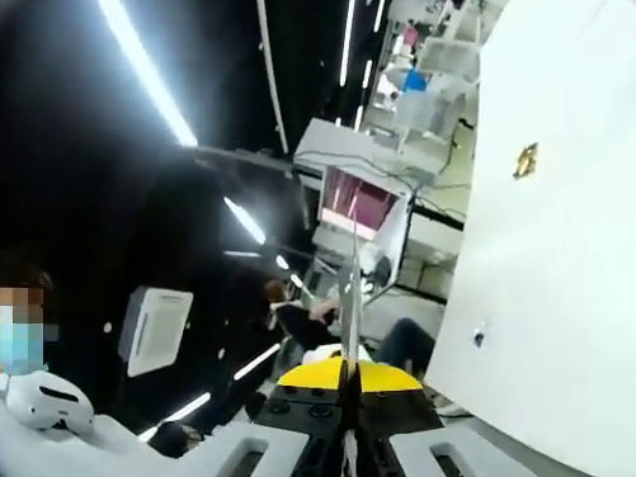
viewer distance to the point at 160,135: 1.857m.
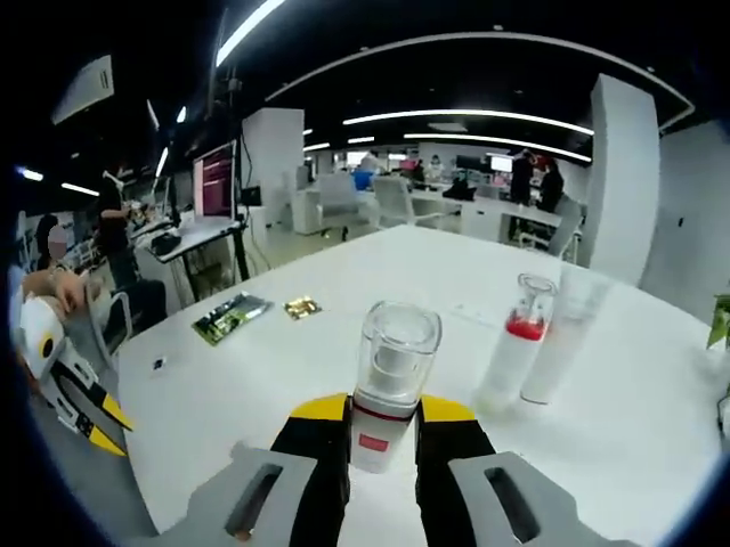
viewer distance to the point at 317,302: 0.470m.
